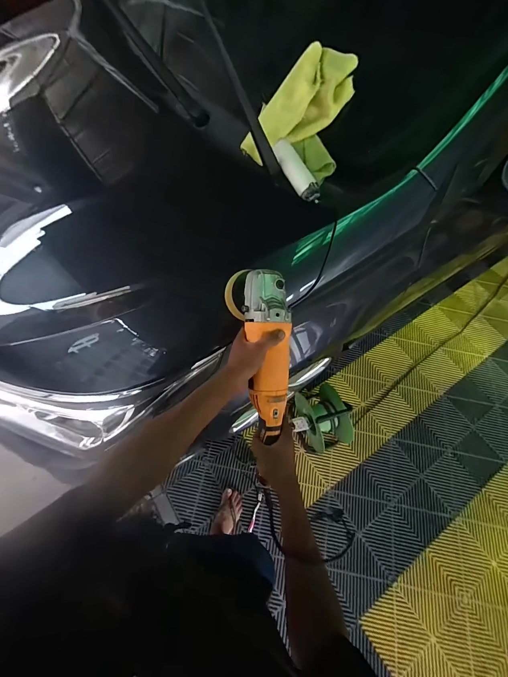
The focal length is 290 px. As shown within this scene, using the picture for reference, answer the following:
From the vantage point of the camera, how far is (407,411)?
1431 millimetres

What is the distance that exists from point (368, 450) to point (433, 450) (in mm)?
300

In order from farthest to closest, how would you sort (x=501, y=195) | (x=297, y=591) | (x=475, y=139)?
(x=501, y=195) → (x=475, y=139) → (x=297, y=591)

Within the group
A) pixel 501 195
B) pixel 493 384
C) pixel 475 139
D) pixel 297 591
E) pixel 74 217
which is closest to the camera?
pixel 297 591

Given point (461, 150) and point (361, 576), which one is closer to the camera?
point (461, 150)

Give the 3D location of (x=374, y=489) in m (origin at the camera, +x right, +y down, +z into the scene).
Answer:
(0.538, 0.676, 1.291)

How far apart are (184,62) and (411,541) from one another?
2.295m

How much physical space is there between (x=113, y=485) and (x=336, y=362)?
1.317 m

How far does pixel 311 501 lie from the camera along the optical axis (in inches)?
49.44

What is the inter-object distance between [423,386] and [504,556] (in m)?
0.718

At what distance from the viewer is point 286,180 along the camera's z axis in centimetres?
69.1

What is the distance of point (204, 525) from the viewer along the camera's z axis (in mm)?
1181

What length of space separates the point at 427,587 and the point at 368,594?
23.5cm

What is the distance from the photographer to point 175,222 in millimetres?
1419

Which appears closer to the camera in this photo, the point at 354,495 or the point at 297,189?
the point at 297,189

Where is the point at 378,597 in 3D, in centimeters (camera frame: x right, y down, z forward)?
(47.7, 99.3, 110.7)

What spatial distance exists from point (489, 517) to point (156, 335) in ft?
5.602

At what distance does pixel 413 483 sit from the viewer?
1.289m

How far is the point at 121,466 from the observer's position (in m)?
0.364

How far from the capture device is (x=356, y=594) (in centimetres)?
110.8

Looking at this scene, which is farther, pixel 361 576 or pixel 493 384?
pixel 493 384

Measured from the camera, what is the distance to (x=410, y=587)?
1.120 metres

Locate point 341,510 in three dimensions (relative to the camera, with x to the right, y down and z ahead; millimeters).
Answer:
(368, 726, 1218)
